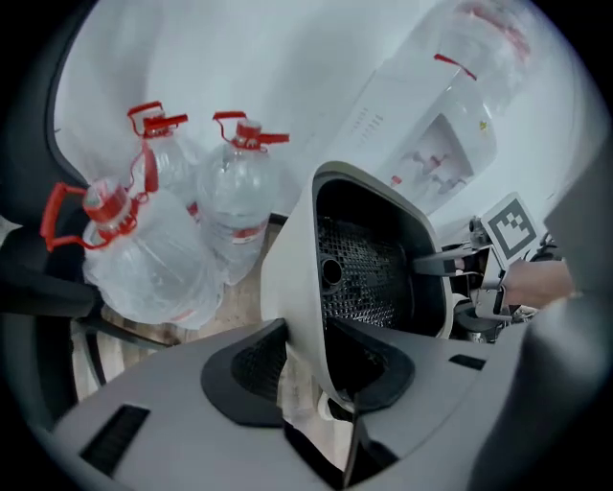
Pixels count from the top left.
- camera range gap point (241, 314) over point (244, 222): 0.109 metres
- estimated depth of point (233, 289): 0.555 metres
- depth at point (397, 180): 0.308 metres
